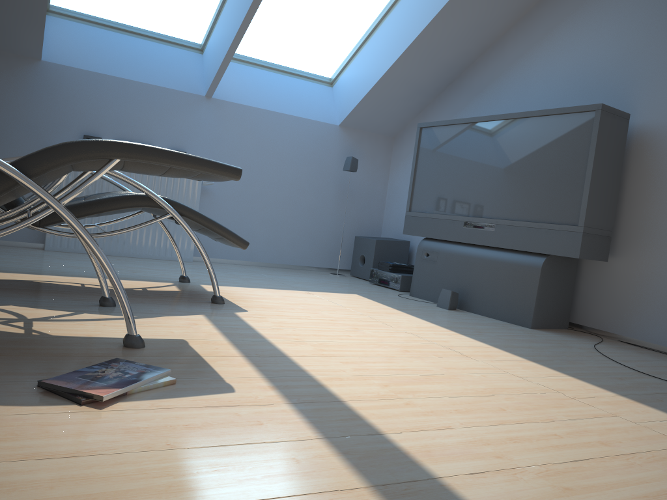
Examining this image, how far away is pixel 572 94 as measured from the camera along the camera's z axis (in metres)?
4.20

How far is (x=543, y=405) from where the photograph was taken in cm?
195

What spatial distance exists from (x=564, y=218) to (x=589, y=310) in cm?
71

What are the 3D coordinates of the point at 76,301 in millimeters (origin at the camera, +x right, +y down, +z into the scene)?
(-1207, 243, 2714)

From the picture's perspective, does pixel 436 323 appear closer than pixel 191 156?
No

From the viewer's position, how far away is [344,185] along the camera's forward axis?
5985 mm

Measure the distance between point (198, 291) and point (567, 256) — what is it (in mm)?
2293

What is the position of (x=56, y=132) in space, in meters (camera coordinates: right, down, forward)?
(-2.25, -0.96, 4.70)

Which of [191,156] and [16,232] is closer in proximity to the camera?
[191,156]

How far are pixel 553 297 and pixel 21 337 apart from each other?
124 inches

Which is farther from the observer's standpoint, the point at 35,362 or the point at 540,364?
the point at 540,364

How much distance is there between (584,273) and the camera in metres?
3.98

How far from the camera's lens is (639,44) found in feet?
12.4

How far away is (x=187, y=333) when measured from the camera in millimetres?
2352

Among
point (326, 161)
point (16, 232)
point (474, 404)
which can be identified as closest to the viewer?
point (474, 404)

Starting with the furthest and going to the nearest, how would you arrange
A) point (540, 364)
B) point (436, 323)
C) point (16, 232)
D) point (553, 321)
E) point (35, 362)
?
point (16, 232), point (553, 321), point (436, 323), point (540, 364), point (35, 362)

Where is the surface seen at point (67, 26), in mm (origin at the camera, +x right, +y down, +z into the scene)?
(-2232, -1877, 4846)

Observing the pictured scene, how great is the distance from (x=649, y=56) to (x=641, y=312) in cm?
164

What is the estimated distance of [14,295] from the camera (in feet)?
8.74

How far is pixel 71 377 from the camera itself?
5.05 feet

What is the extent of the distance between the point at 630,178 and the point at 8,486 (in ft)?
12.5

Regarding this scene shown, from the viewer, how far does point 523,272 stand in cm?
384

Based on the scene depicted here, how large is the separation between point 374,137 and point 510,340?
341 centimetres
